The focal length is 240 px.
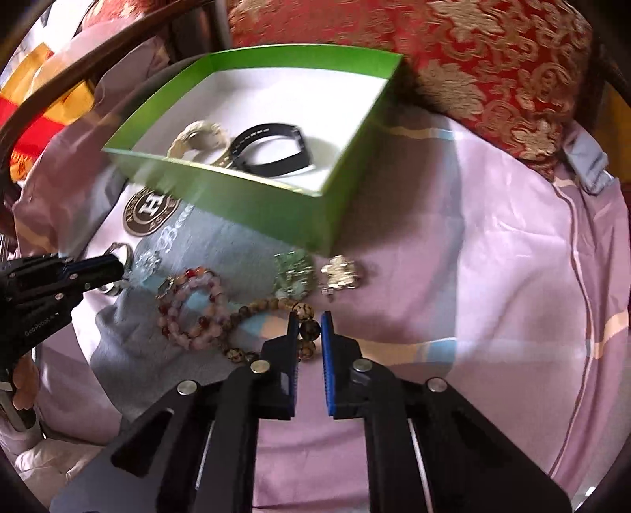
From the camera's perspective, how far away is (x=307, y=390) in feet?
0.429

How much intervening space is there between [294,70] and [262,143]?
0.115 meters

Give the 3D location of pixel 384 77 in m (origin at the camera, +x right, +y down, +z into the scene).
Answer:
(0.076, -0.191, 0.197)

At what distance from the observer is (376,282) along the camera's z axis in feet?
0.504

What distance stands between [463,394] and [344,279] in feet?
0.353

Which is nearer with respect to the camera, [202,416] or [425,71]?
[202,416]

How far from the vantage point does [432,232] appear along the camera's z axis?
0.158 metres

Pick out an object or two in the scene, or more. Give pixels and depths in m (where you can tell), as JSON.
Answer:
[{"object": "green box", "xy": [252, 205], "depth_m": 0.143}, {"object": "brown bead bracelet", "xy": [308, 330]}]

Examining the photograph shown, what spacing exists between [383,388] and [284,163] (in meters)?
0.175

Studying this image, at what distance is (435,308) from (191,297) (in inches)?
6.86

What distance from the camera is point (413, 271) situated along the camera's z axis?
15.1cm

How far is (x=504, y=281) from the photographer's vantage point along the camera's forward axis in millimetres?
130

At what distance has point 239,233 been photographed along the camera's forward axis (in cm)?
18.6

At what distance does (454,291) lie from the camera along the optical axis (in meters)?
0.139

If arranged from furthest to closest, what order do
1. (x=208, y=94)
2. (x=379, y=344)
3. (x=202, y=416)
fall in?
(x=208, y=94) → (x=379, y=344) → (x=202, y=416)

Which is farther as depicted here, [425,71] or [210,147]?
[210,147]

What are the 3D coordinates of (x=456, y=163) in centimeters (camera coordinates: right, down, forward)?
(12.9, -8.4, 17.7)

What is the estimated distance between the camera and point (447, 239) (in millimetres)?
153
